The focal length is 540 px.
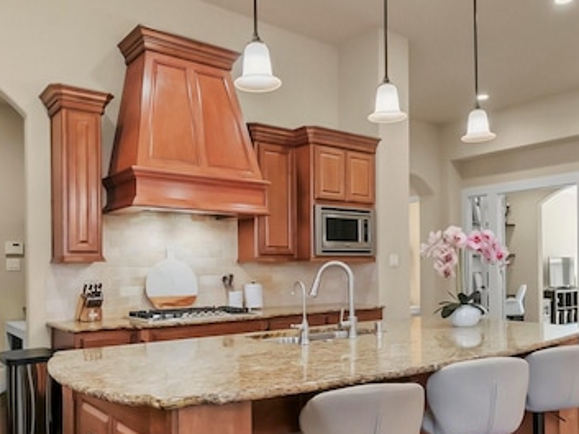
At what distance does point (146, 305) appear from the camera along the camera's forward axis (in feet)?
13.8

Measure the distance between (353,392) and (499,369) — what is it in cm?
63

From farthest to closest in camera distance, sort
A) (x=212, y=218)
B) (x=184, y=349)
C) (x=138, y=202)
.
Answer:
1. (x=212, y=218)
2. (x=138, y=202)
3. (x=184, y=349)

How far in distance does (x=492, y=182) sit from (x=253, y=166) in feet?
15.3

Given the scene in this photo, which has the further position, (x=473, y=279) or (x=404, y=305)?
(x=473, y=279)

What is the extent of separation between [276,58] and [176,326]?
2761 millimetres

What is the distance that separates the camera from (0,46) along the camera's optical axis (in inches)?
152

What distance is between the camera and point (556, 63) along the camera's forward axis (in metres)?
5.77

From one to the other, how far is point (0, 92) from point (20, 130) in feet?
6.59

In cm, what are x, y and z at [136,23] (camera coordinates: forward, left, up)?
(445, 117, 148)

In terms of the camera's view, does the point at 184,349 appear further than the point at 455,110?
No

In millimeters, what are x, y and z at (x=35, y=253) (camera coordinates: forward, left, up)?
(3767, 1709, -257)

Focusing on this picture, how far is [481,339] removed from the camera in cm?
241

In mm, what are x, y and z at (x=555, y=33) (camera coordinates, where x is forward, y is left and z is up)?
(5078, -2483, 1698)

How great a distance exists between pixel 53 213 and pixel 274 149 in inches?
72.3

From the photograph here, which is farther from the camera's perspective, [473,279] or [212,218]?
[473,279]

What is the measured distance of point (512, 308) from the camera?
291 inches

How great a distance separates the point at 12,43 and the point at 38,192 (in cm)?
102

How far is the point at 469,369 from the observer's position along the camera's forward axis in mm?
1796

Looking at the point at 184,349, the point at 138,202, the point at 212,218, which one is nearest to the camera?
the point at 184,349

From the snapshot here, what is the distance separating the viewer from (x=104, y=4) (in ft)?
14.1

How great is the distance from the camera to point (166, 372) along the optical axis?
5.65 ft

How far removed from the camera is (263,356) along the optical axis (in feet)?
6.63
